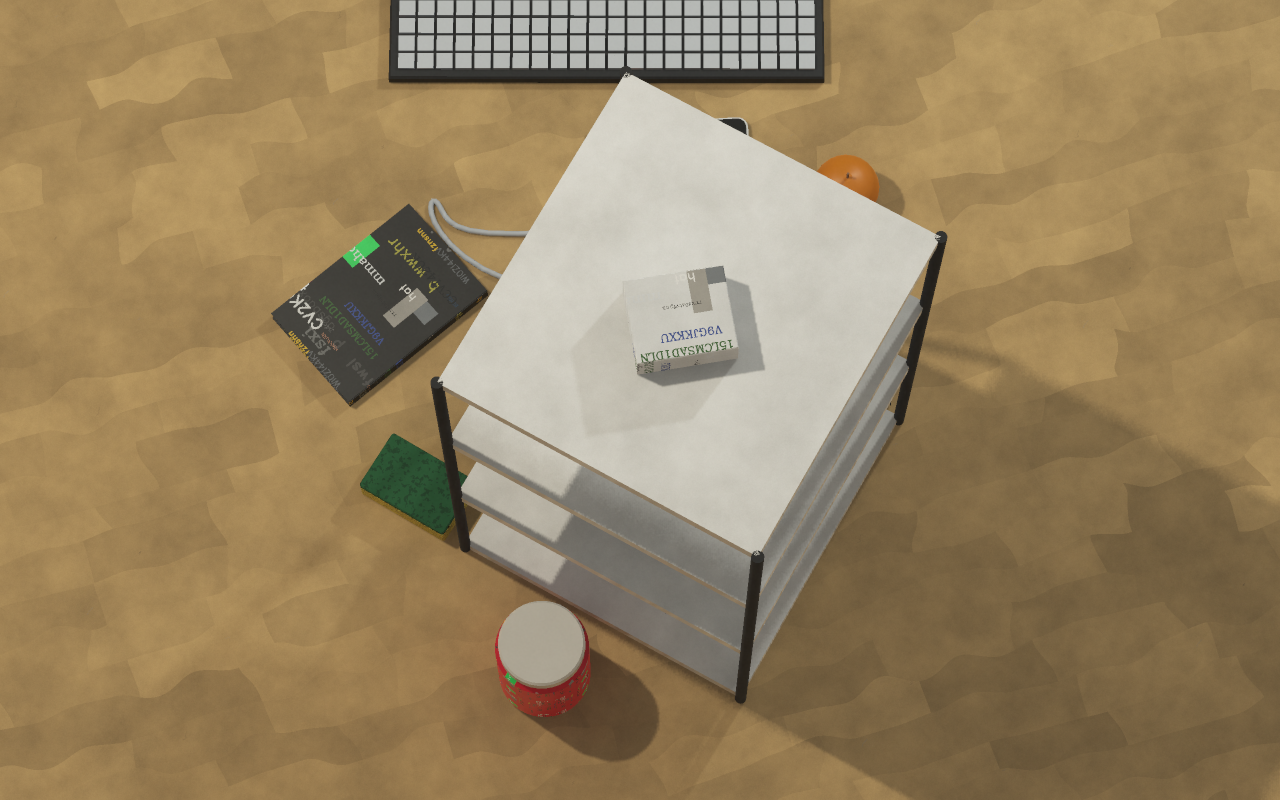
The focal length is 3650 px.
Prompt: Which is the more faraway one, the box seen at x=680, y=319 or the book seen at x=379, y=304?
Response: book

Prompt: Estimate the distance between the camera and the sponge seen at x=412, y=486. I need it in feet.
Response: 11.4

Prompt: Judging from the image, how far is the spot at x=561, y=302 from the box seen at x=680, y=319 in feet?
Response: 0.3

